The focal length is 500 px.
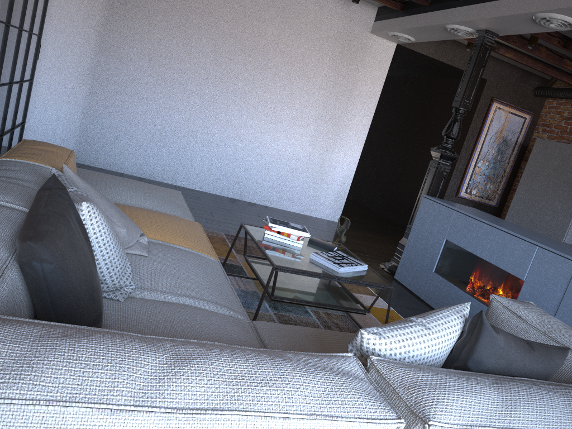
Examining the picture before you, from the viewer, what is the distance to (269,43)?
5.79 meters

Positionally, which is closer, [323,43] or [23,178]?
[23,178]

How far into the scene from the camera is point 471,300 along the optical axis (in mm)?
3704

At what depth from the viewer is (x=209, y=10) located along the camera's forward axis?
5492mm

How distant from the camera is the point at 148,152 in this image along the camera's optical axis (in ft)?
18.8

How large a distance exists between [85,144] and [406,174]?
497cm

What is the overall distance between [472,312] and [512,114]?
14.5ft

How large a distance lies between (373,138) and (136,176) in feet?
16.7

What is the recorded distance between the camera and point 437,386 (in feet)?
3.71

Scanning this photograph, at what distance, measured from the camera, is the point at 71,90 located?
5293mm

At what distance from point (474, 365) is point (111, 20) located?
513 centimetres

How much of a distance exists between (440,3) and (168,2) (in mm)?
2833

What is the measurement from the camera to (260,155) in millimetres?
6139

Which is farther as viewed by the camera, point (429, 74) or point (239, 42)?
point (429, 74)

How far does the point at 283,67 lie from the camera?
592 centimetres

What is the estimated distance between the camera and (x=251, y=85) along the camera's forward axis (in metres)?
5.86

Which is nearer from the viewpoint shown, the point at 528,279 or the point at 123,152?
the point at 528,279

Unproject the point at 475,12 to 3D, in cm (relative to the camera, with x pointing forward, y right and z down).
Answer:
(434, 166, -180)

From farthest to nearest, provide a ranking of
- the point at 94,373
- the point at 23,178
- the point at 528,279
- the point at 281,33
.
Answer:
1. the point at 281,33
2. the point at 528,279
3. the point at 23,178
4. the point at 94,373

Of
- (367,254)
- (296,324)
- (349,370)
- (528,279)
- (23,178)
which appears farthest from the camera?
(367,254)

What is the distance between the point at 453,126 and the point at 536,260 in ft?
5.85

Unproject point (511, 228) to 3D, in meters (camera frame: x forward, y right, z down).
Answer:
(3.72, 1.70, 0.08)

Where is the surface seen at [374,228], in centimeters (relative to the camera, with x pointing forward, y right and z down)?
(710, 127, 16)
